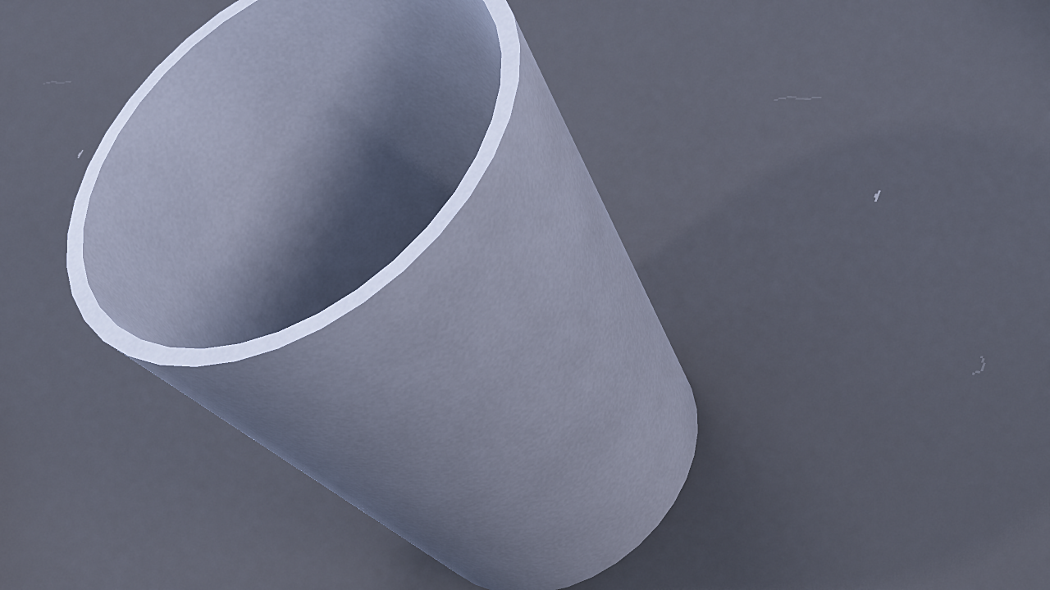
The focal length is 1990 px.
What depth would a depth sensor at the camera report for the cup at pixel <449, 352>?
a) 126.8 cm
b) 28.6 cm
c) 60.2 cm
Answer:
b
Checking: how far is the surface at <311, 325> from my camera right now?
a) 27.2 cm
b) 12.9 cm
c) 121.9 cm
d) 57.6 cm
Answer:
a
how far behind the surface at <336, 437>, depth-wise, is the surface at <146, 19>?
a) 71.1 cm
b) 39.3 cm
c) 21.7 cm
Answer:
c
